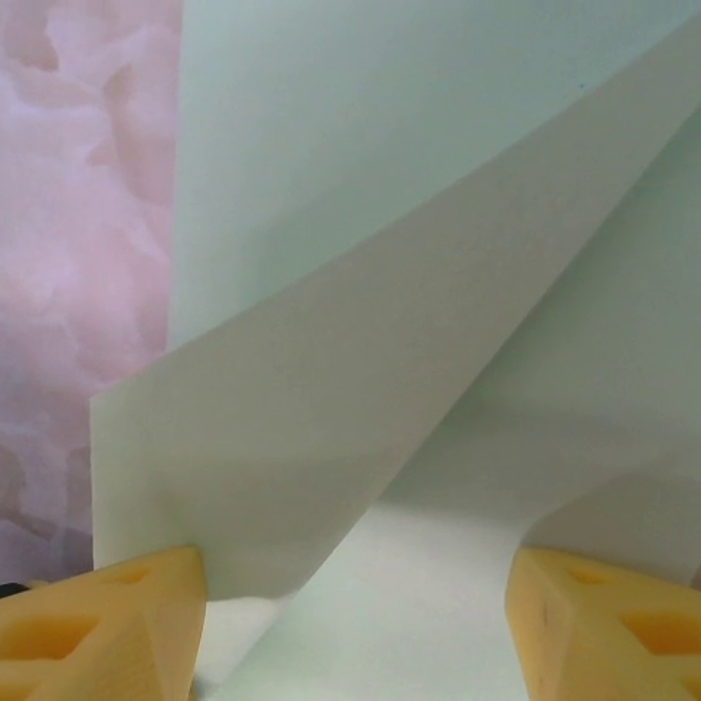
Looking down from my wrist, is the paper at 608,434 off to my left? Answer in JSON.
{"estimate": false}

